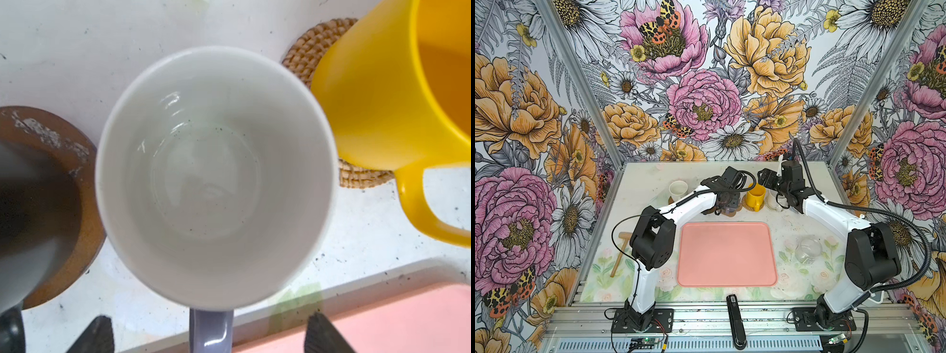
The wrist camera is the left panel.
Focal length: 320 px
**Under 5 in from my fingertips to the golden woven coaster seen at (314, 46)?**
no

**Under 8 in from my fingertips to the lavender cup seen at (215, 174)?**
yes

